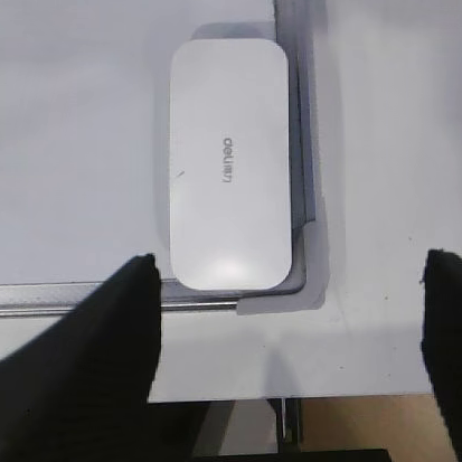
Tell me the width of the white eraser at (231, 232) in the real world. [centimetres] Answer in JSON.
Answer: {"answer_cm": 5.9}
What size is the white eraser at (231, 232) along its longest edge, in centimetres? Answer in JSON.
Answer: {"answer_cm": 12.8}
